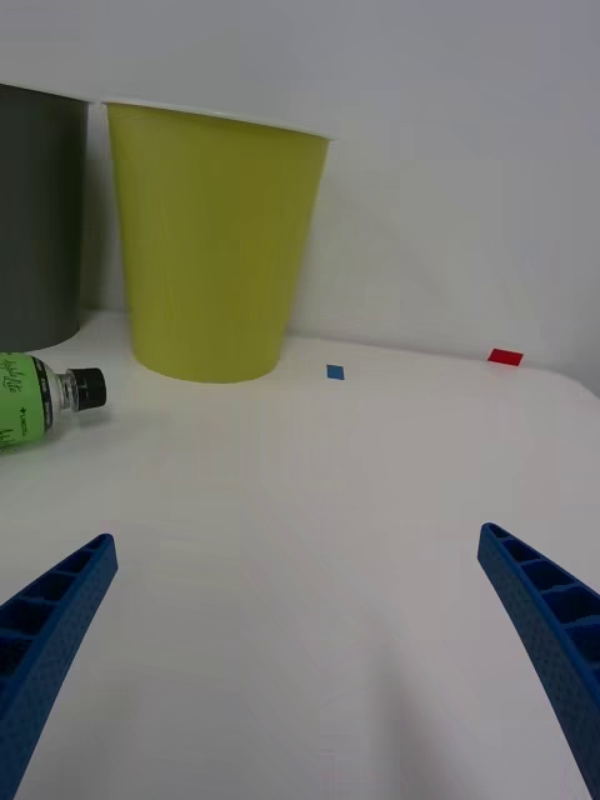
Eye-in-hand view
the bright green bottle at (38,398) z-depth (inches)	13
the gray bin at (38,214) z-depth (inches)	17
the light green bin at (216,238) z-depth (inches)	16
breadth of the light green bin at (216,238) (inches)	7
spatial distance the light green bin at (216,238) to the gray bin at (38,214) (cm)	17
